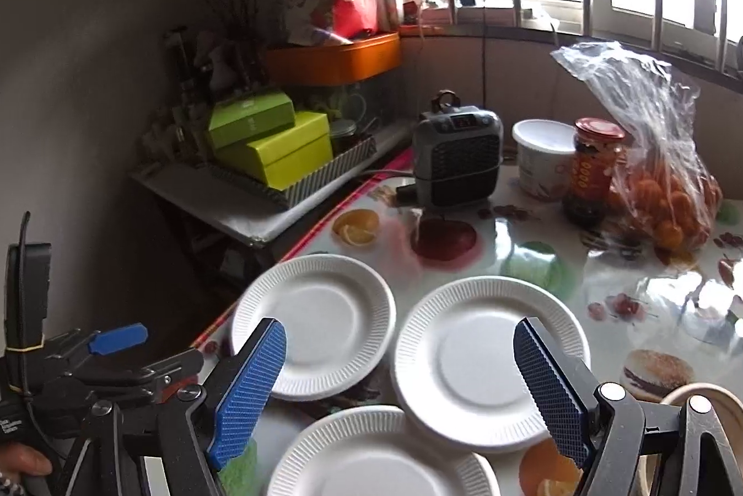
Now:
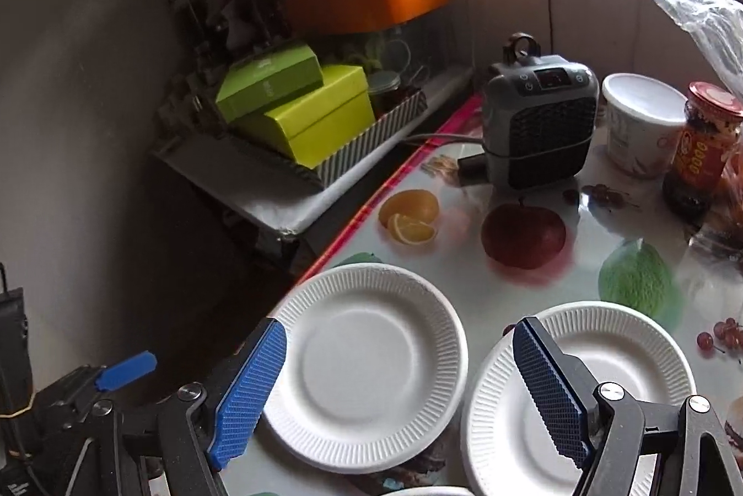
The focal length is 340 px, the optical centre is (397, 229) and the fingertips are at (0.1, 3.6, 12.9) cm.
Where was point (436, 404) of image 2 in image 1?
[370, 349]
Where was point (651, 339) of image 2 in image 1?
[542, 301]
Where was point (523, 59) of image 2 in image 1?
[446, 109]
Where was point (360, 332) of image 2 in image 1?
[315, 302]
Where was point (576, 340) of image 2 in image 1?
[479, 302]
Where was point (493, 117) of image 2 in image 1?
[420, 152]
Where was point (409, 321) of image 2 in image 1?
[353, 294]
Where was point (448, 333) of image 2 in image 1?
[382, 302]
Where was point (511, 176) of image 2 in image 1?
[433, 196]
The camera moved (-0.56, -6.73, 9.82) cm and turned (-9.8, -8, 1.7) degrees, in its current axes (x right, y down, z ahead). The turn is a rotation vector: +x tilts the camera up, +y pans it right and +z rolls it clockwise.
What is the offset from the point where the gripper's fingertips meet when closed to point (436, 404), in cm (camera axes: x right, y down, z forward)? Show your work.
Same point in image 1: (370, 349)
Lens distortion: too large to triangulate
Estimated depth ≈ 21.5 cm
Right of the camera ≈ 2.8 cm
Down from the camera ≈ 12.3 cm
Offset = (right, down, depth) - fingertips = (2.8, 12.3, 21.5) - (0.1, 3.6, 12.9) = (2.7, 8.7, 8.6) cm
If I closed now, would that point be between the fingertips? no
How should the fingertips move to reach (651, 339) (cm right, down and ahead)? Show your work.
Same point in image 1: (542, 301)
Lens distortion: too large to triangulate
Estimated depth ≈ 19.1 cm
Right of the camera ≈ 19.0 cm
Down from the camera ≈ 8.1 cm
Offset = (right, down, depth) - fingertips = (19.0, 8.1, 19.1) - (0.1, 3.6, 12.9) = (18.9, 4.5, 6.2) cm
If I closed now, would that point be between the fingertips? no
